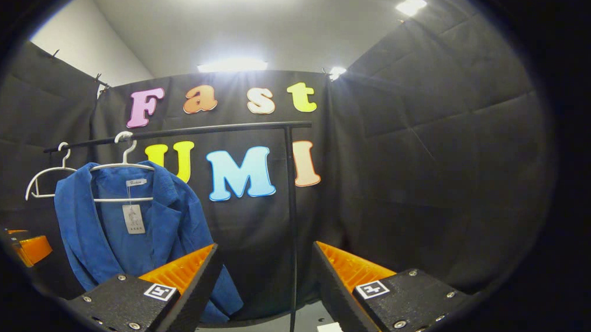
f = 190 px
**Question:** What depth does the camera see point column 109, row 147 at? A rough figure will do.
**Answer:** About 755 mm.

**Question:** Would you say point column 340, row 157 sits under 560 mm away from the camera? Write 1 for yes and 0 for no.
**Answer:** 0

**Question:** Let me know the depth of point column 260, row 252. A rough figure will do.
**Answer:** About 924 mm.

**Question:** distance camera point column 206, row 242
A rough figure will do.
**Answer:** About 455 mm.

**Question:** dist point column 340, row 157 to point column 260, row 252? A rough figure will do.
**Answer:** About 825 mm.

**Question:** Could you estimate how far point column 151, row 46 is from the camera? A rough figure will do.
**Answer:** About 1413 mm.

